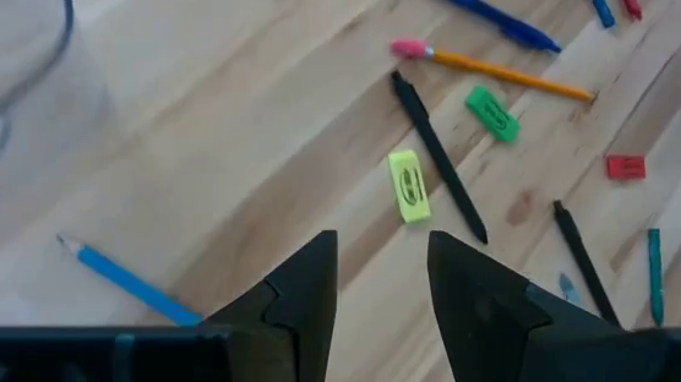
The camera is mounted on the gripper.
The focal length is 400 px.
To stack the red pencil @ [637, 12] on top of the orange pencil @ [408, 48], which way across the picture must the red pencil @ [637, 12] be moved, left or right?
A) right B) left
B)
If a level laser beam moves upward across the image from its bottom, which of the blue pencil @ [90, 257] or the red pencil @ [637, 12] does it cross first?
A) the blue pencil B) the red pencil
A)
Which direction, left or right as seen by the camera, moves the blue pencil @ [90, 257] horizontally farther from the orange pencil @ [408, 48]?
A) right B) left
B)
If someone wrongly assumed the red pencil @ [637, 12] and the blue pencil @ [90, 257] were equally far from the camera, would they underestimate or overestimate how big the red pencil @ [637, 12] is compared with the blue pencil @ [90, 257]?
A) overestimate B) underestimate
B)
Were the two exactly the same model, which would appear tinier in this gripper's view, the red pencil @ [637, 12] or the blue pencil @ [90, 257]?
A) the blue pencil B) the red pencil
B)
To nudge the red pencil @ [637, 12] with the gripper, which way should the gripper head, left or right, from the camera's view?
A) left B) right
B)
